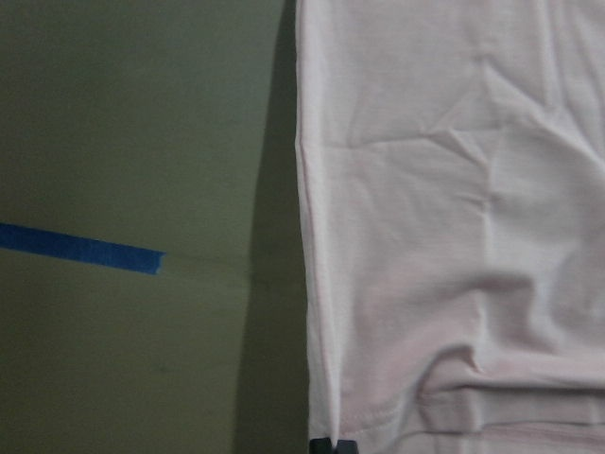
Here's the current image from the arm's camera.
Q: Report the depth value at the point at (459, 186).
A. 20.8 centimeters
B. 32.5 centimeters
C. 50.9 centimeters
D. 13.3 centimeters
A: A.
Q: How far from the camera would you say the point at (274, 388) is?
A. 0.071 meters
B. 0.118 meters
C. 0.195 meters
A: C.
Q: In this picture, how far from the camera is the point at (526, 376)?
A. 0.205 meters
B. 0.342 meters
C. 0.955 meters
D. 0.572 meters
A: A.
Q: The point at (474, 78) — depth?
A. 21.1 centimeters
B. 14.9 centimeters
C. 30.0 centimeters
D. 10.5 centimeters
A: A.
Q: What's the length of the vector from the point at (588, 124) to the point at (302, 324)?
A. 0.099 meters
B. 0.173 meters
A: B.
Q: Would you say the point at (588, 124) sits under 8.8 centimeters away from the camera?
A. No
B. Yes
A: A.
